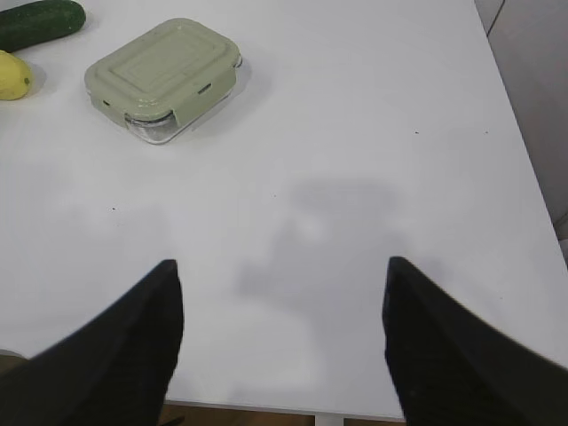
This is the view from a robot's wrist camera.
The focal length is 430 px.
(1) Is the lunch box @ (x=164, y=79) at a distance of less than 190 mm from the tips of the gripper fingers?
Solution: no
